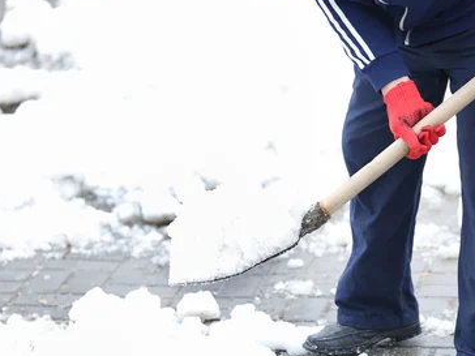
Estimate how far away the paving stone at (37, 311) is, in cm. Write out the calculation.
Edges: (3, 311), (68, 313)
Real span ≈ 25.1 cm
Span in the image = sqrt((68 - 3)^2 + (313 - 311)^2) = 65 px
Focal length ≈ 2450 px
Distance from the camera = focal length * real span / span in the image = 2450 * 25.1 / 65 = 946.1 cm
